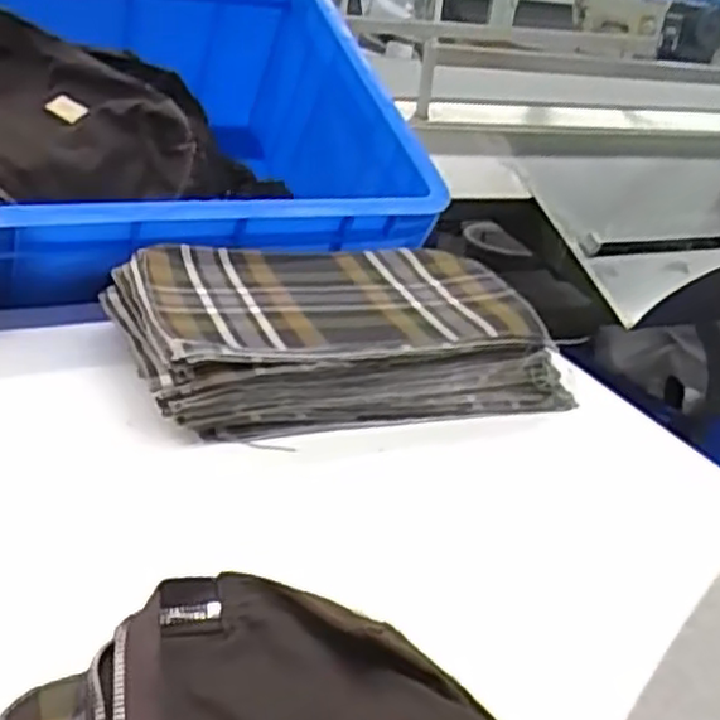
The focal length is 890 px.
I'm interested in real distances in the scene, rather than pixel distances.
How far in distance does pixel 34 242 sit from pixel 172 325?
0.137 metres

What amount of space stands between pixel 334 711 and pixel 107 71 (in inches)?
21.53

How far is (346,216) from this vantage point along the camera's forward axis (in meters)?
0.688

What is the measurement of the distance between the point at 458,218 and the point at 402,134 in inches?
13.94

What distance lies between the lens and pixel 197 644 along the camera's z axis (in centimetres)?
35.9

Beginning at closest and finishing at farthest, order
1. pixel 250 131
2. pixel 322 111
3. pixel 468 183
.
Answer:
pixel 322 111 < pixel 250 131 < pixel 468 183

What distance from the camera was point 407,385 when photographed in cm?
54.7

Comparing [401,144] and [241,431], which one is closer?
[241,431]

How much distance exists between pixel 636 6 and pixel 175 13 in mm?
2126

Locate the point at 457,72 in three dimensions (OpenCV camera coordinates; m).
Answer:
(0.134, -0.398, 1.224)

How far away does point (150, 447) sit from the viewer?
1.635ft

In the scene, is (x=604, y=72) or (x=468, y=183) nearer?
(x=468, y=183)

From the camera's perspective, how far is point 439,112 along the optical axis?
3.970 feet

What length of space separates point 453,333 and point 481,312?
0.041 metres

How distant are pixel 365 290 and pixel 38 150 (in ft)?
0.892

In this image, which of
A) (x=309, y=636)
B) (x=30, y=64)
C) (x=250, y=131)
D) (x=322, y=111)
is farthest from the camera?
(x=250, y=131)

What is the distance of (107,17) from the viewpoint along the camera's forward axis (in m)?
0.847

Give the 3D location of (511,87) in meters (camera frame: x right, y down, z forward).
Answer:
(0.217, -0.391, 1.273)

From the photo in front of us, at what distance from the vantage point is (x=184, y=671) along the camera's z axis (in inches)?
13.70

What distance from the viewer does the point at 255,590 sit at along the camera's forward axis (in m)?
0.380

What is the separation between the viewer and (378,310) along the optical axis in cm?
58.9

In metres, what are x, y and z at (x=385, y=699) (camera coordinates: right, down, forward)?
(0.009, 0.127, 0.335)

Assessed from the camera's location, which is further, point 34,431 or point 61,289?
point 61,289
